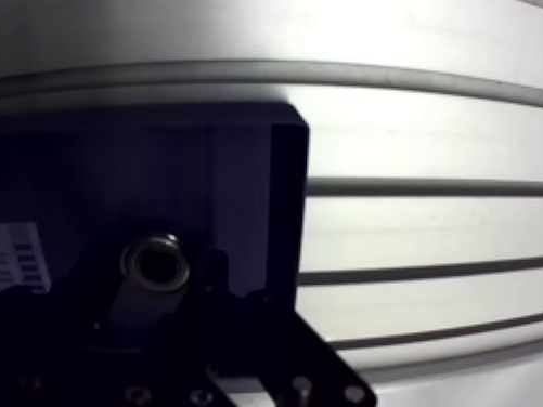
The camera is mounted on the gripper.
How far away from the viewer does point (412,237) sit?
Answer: Around 200 mm.
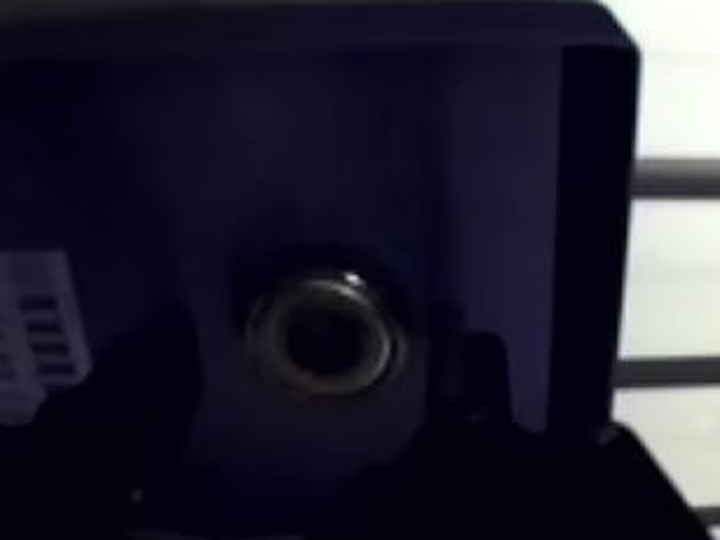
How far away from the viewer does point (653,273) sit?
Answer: Around 190 mm.
